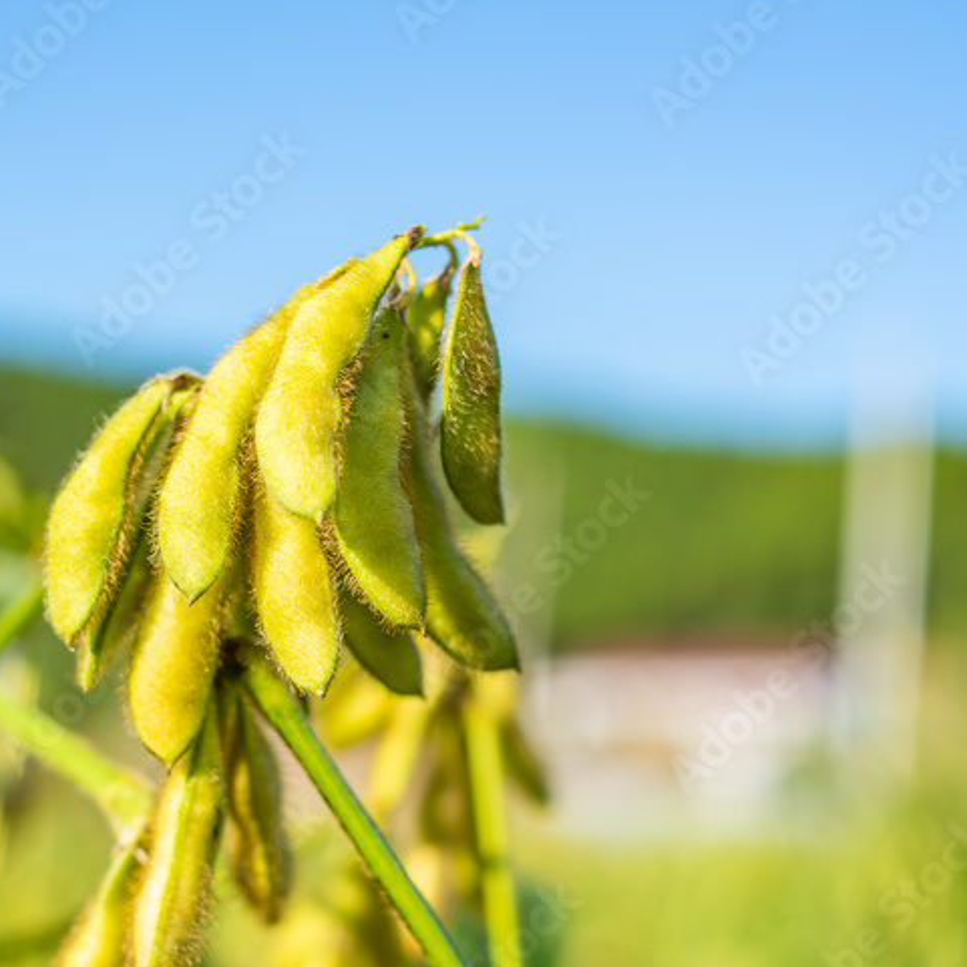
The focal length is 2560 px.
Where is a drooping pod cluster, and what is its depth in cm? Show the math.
Pixel: (294, 501)
Edges: (81, 674), (491, 332)
Size in pixels = sqrt((491 - 81)^2 + (674 - 332)^2) = 534 px
Physical size: about 7.0 cm
Distance from the camera = focal length * physical size / size in pixels = 2560 * 7.0 / 534 = 33.6 cm
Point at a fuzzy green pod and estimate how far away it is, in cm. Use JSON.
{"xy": [173, 881], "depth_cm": 33.5}
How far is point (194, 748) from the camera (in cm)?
33.9
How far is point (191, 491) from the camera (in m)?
0.326
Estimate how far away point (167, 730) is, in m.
0.330
